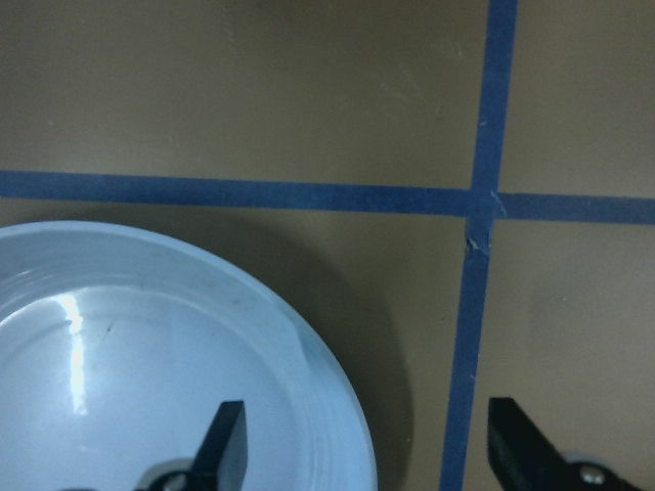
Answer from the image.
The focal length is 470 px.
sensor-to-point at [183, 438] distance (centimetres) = 19.0
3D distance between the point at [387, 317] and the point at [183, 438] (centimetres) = 9.5
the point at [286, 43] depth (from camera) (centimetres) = 16.3
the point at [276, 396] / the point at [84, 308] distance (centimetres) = 8.0
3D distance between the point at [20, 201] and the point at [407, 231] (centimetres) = 14.3
